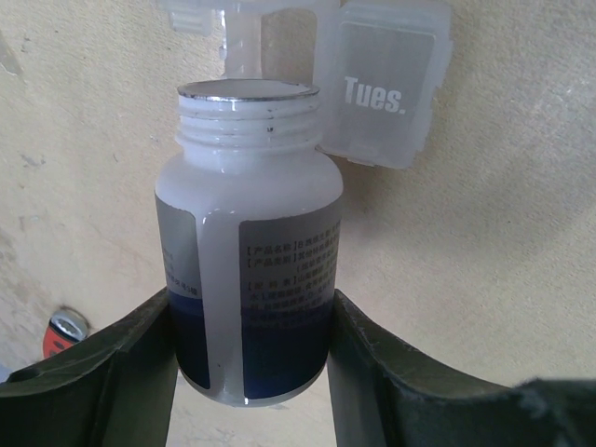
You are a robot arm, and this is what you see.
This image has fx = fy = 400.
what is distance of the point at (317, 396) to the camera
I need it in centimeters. Approximately 27.0 cm
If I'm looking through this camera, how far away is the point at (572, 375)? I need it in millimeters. Approximately 177 mm
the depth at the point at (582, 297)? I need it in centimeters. Approximately 14.9 cm
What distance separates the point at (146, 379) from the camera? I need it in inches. Approximately 3.8 in
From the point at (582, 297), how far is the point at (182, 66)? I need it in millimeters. Approximately 165 mm
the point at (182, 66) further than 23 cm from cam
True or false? False
